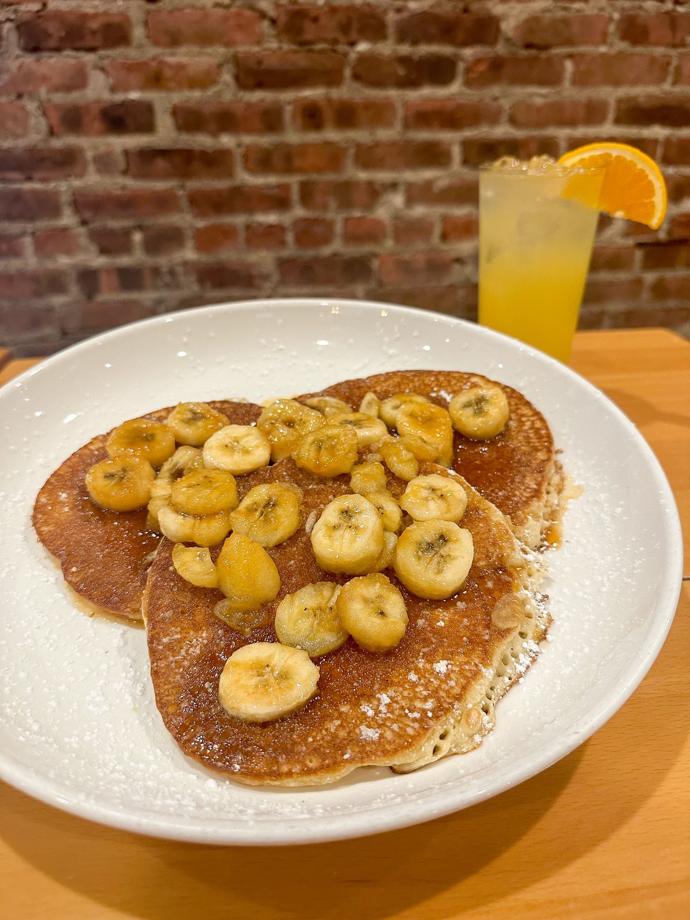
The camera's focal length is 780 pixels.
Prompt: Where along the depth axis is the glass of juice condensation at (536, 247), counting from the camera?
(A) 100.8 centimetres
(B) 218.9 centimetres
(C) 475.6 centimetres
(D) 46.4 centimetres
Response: D

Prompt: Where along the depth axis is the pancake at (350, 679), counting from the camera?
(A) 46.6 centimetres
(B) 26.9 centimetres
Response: B

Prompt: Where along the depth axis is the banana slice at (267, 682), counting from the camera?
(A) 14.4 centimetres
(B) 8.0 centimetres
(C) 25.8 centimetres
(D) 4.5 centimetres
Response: C

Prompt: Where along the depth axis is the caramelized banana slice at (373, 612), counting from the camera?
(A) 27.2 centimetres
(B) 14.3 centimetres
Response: A

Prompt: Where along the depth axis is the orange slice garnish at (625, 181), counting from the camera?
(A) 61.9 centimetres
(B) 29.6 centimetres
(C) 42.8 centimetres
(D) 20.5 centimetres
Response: C

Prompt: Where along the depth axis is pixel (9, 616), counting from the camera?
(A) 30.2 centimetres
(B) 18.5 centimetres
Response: A

